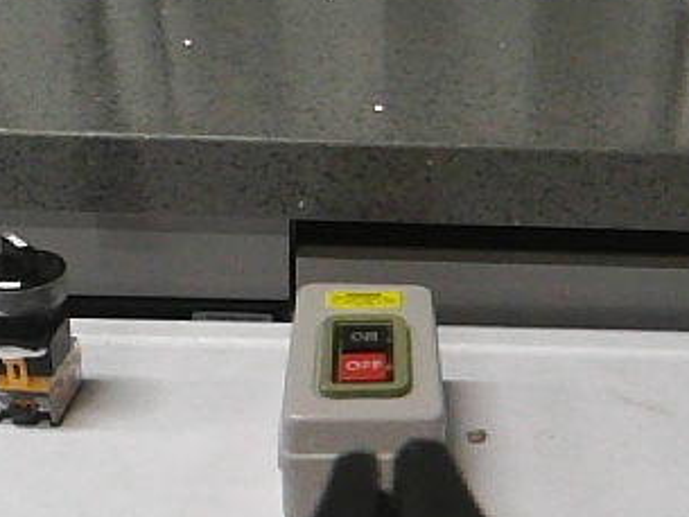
From where the picture was taken, the spot at <157, 114> is about 0.518 metres away.
The distance from the camera to the spot at <141, 405> is 0.469 metres.
The distance of the spot at <602, 439> from the spot at <157, 114> is about 0.248 metres.
Measured from the camera, the spot at <602, 439> is 0.437 metres away.
Seen from the camera, the spot at <281, 308> lies at a depth of 0.532 metres.
